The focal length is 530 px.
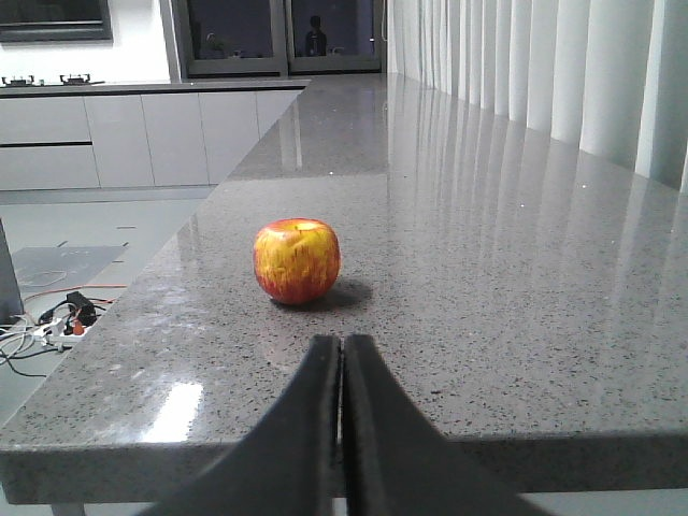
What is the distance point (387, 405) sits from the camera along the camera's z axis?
9.0 centimetres

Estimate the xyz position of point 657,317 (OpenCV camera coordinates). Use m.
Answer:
(0.241, 0.059, 0.409)

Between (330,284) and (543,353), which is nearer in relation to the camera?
(543,353)

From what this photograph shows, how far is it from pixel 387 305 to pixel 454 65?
191.2 centimetres

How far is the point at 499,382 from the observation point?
0.338m

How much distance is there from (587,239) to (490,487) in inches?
22.17

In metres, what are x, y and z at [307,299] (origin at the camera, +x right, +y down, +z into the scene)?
(-0.028, 0.048, 0.433)

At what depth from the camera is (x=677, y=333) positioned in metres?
0.386

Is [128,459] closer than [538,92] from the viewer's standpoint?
Yes

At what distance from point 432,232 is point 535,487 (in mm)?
348

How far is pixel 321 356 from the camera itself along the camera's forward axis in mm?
108

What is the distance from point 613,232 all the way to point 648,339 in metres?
0.236

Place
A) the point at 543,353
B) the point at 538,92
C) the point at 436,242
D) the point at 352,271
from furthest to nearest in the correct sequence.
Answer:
the point at 538,92
the point at 436,242
the point at 352,271
the point at 543,353

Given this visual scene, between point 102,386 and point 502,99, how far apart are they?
1.457 metres

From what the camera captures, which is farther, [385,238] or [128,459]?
[385,238]

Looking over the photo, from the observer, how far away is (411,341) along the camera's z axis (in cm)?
38.6

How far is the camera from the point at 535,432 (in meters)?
0.295

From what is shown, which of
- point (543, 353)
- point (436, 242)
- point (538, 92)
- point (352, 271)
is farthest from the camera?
point (538, 92)

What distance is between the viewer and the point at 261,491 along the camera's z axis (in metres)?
0.065

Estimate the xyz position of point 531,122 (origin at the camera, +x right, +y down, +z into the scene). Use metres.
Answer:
(0.465, -0.294, 1.314)

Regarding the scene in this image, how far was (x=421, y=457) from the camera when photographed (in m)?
0.074

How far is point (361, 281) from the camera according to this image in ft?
1.607

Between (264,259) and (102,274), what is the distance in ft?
8.547
